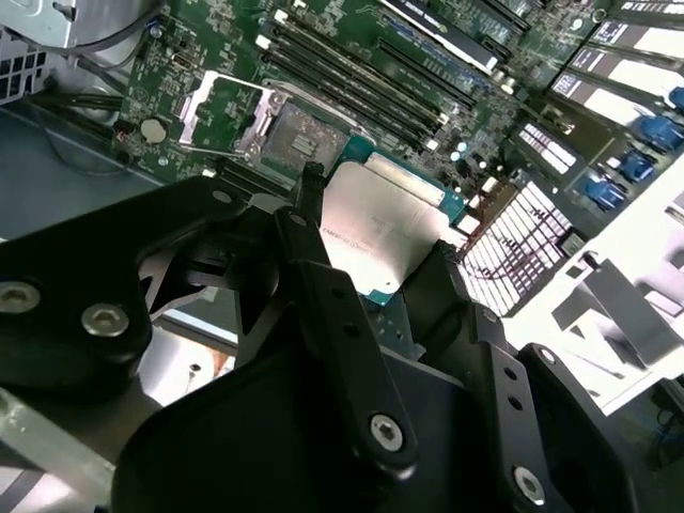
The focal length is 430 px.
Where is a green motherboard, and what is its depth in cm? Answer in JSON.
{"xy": [264, 84], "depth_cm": 32.8}
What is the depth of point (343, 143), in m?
0.350
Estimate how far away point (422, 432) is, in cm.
7.2
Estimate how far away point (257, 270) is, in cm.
10.8
